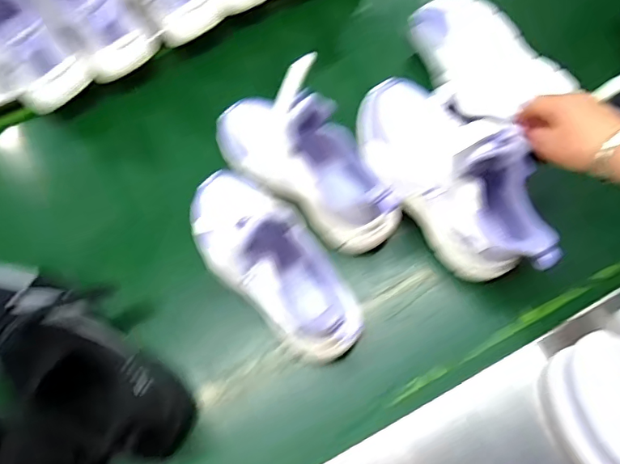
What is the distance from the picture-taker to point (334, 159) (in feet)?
1.63

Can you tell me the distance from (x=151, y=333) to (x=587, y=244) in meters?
0.58

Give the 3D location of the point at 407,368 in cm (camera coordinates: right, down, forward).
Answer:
(10.1, 14.2, 49.6)

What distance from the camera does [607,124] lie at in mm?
401

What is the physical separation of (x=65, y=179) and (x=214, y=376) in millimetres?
326

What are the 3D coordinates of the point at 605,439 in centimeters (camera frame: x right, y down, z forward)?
(24.9, 17.5, 40.3)

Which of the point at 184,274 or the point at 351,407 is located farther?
the point at 184,274

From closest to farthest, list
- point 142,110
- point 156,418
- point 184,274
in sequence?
point 156,418 → point 184,274 → point 142,110

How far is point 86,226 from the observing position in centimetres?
56.9

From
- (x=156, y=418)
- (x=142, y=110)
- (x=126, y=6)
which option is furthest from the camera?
(x=142, y=110)

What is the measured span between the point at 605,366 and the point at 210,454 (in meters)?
0.37

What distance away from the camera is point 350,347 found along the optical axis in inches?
19.08

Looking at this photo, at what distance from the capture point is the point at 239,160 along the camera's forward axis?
570mm

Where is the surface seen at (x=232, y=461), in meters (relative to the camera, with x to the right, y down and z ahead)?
(-0.075, 0.224, 0.467)

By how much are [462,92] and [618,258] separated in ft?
1.04

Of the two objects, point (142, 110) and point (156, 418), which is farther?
point (142, 110)

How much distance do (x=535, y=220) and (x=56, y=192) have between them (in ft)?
1.83

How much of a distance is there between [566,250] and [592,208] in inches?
2.92

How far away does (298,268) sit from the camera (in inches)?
17.83

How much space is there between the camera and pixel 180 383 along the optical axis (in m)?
0.50

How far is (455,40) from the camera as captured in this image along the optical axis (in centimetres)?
56.0

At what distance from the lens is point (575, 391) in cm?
42.1

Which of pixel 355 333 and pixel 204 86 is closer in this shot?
pixel 355 333
